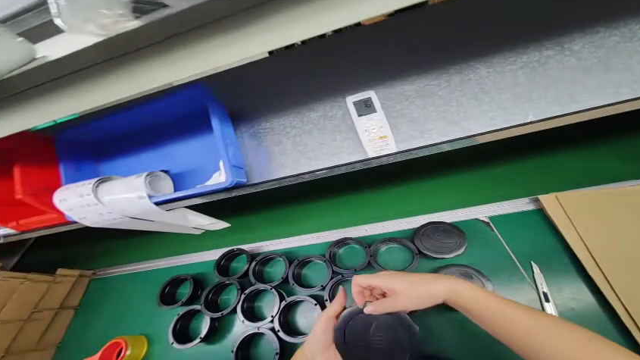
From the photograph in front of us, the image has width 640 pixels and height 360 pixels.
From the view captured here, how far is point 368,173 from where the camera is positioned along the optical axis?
90.2 centimetres

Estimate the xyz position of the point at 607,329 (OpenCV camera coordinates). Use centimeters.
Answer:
(54.6, 37.5, 39.2)

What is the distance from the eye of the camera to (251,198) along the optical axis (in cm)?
110.1

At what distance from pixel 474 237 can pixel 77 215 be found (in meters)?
0.879

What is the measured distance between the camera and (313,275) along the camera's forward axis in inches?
27.20

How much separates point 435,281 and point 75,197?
2.103 ft

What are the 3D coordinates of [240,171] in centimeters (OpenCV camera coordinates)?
(-14.0, -1.8, 44.8)

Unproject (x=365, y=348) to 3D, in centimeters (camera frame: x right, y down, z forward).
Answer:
(6.3, 30.6, 30.4)

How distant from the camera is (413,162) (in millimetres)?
855

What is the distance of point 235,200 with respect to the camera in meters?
1.141

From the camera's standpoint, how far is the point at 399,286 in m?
0.304

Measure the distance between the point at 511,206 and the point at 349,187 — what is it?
0.518 m

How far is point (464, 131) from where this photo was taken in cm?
38.4

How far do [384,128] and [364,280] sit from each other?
1.040 feet

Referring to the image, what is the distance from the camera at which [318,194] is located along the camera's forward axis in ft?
3.294

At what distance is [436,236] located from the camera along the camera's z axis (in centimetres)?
56.1
